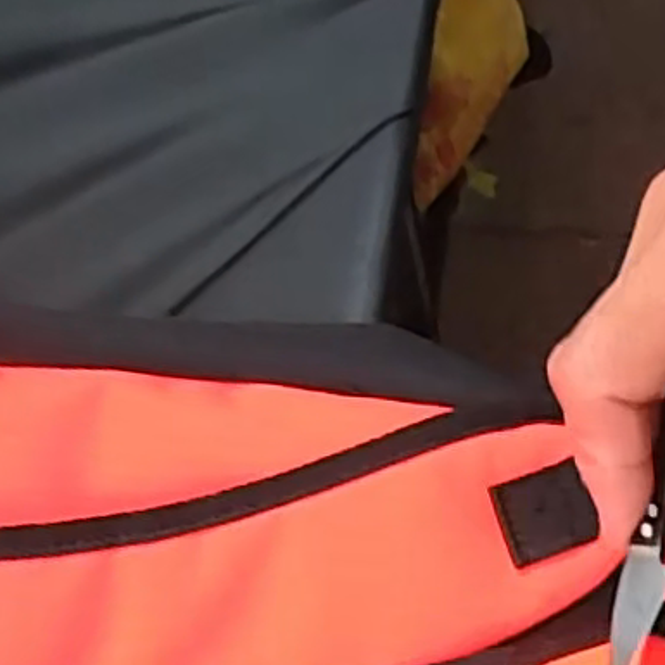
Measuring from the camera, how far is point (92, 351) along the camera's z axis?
1.140 ft

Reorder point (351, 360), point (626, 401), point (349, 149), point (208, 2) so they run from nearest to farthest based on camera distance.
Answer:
point (626, 401), point (351, 360), point (349, 149), point (208, 2)

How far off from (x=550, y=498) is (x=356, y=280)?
124 millimetres

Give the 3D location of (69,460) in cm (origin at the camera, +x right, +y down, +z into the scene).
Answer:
(-8.2, 4.0, 32.6)

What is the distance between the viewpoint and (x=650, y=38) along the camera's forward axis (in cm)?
144.0

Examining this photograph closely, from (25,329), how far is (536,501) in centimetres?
17.9

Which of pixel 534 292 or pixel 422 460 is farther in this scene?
pixel 534 292

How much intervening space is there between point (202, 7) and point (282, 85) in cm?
6.3

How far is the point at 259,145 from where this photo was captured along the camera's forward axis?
1.397ft

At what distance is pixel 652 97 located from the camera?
139.5cm

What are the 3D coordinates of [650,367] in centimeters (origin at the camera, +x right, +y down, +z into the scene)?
(6.5, 0.7, 20.6)

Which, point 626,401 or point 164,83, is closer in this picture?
point 626,401

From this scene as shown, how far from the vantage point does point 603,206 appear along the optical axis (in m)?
1.337

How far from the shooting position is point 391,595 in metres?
0.291

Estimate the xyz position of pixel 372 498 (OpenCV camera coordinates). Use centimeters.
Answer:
(1.2, 4.9, 29.9)

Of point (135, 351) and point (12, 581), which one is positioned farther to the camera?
point (135, 351)

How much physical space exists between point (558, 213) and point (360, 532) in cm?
110.4

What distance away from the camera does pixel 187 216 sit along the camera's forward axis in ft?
1.357

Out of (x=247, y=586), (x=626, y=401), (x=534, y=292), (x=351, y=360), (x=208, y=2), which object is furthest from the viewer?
(x=534, y=292)

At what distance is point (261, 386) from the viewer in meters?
0.332

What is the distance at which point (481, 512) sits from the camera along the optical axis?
0.964ft

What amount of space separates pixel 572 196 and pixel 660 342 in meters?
1.179

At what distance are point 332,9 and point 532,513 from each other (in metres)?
0.263
